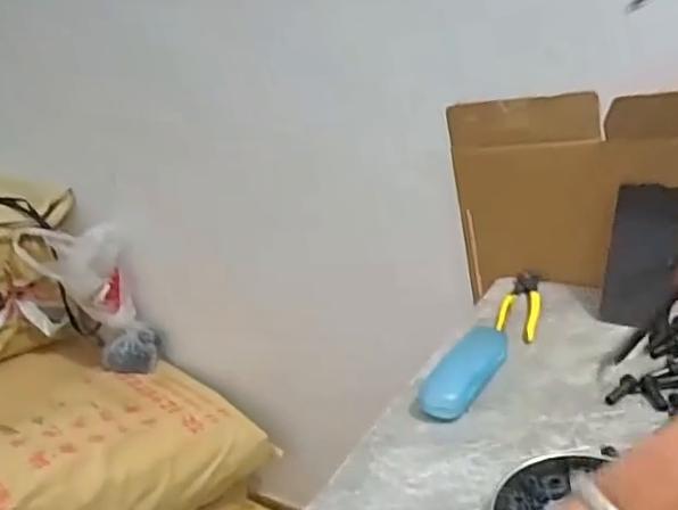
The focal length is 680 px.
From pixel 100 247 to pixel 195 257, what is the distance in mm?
238

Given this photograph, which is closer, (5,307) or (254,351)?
(5,307)

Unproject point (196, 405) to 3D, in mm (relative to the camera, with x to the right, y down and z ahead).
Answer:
(-288, 304, 1366)

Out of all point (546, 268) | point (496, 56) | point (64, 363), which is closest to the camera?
point (546, 268)

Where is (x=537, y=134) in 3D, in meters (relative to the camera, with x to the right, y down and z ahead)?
(0.260, -0.157, 0.889)

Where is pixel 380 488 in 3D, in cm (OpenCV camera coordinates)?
(3.7, 20.9, 60.7)

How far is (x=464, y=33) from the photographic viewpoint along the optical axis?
1.142 meters

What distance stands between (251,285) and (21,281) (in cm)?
51.6

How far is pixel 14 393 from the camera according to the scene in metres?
1.469

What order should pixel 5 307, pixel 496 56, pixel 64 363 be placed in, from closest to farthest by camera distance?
pixel 496 56 < pixel 5 307 < pixel 64 363

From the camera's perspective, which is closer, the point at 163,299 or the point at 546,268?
the point at 546,268

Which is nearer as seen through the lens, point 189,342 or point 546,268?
point 546,268

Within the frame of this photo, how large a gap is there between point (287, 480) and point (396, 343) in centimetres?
41.9

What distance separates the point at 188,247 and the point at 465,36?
0.823m

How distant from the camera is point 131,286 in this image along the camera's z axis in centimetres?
152.8

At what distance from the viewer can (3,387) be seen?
1449 millimetres

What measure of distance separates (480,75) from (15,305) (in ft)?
3.487

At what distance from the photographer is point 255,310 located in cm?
167.2

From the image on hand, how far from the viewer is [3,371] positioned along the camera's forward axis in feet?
4.766

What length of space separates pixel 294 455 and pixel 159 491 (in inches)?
19.38

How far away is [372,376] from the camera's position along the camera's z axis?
1.671 metres

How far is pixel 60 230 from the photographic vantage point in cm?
150.9

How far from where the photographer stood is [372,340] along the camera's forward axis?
165.6 centimetres
